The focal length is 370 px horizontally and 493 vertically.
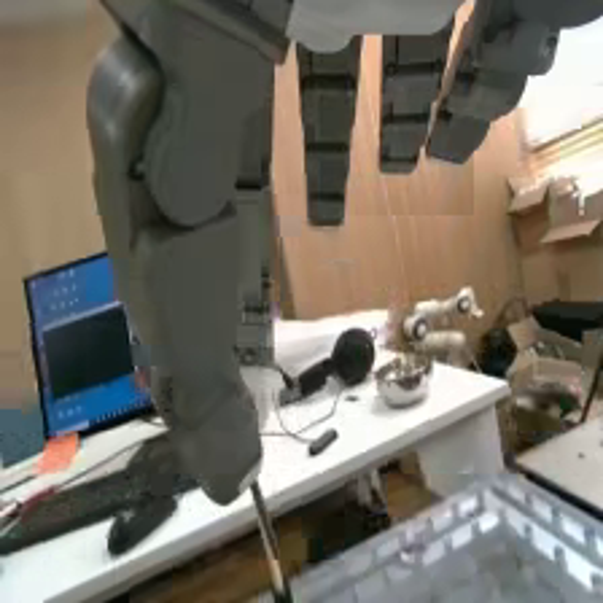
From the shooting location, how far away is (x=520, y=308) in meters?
3.090

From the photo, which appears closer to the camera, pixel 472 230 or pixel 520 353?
pixel 520 353

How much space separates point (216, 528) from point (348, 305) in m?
2.136

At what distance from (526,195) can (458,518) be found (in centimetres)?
317.3

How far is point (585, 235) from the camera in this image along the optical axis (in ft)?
8.419

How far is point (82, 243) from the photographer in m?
2.483

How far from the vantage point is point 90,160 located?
98.78 inches

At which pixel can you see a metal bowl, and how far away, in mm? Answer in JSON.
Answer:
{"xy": [402, 380], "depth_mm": 704}

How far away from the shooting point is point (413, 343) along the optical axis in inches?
100.07

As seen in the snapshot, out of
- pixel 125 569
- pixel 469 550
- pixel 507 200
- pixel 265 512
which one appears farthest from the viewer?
pixel 507 200

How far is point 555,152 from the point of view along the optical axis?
2864 millimetres

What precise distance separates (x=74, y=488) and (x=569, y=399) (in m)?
1.916

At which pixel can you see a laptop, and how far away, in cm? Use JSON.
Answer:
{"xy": [87, 348], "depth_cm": 89.7}

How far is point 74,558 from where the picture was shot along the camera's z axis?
0.573 metres

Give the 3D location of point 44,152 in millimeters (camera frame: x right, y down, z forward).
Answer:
(-1751, -749, 2451)

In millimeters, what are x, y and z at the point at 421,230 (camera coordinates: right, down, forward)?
(912, -416, 2906)

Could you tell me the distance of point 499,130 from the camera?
3079mm

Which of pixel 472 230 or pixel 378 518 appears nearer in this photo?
pixel 378 518

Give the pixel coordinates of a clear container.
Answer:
[464,542]

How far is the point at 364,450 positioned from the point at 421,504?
135.2 centimetres
